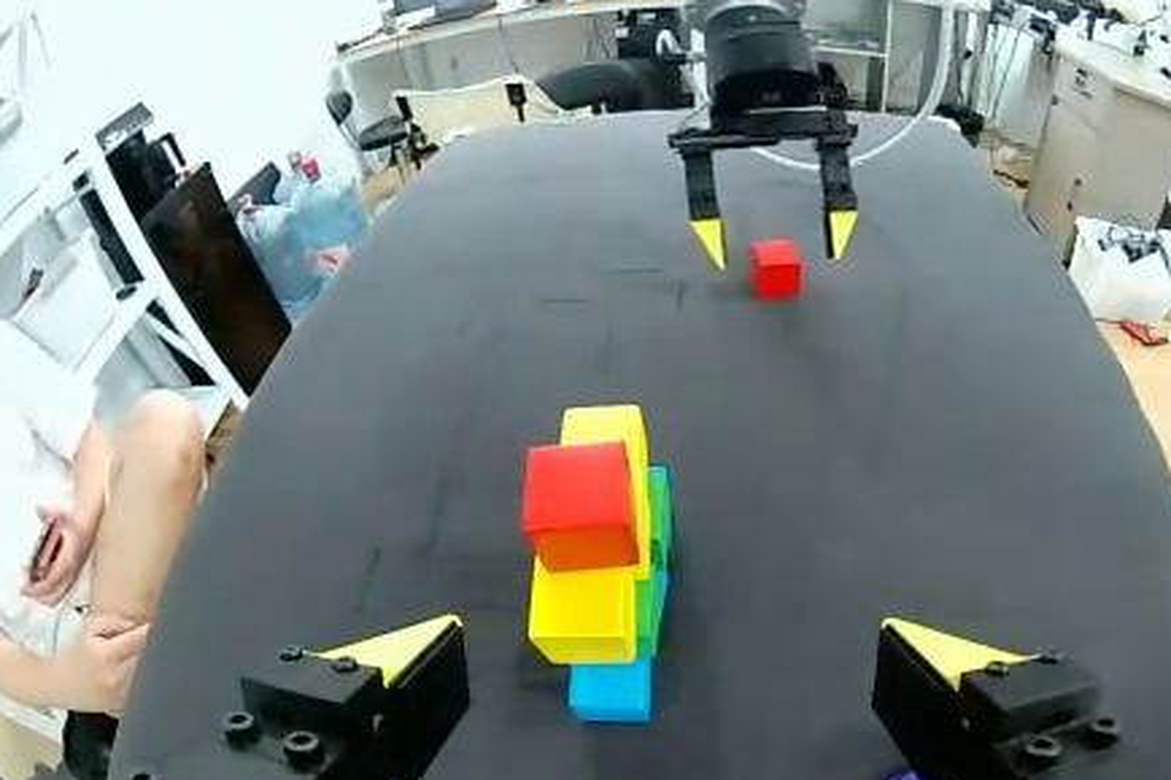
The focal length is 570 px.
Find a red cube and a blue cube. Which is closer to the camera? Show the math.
Red cube: at (578, 514), depth ~ 15.8 cm
Blue cube: at (608, 692), depth ~ 20.5 cm
Comparison: 15.8 < 20.5
Closer to the camera: red cube
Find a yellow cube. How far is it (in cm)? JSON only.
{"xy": [578, 611], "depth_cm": 16.7}
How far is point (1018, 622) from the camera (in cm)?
23.1
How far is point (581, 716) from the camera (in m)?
0.215
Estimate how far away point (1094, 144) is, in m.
1.292
